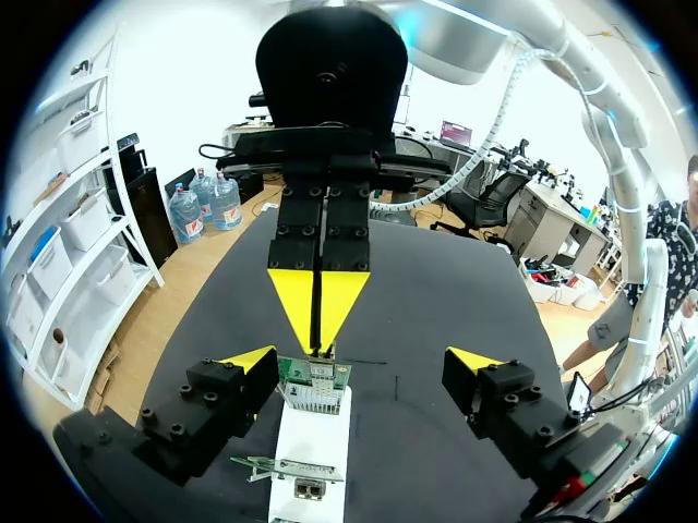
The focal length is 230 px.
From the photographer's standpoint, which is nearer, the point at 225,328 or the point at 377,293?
the point at 225,328

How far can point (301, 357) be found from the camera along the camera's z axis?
28.7cm

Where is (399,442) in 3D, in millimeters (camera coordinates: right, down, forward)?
(48, 212, 213)

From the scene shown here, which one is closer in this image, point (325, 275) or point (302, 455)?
point (325, 275)

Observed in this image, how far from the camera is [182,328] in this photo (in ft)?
0.905

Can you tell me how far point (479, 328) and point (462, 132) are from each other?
2.464 m

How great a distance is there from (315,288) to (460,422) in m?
0.285

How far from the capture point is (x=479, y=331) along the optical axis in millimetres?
350

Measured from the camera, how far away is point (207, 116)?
159.6 cm

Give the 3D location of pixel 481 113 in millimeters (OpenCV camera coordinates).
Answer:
(1483, -1864, 2049)

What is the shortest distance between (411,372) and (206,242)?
1.864 meters

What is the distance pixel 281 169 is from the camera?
0.108 m

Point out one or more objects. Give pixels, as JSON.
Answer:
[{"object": "small metal network port", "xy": [307, 488]}]

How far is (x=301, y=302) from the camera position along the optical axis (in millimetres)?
93

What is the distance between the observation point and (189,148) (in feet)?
5.130

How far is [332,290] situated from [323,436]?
217 millimetres

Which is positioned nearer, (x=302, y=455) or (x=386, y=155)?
(x=386, y=155)

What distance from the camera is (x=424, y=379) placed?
282 millimetres
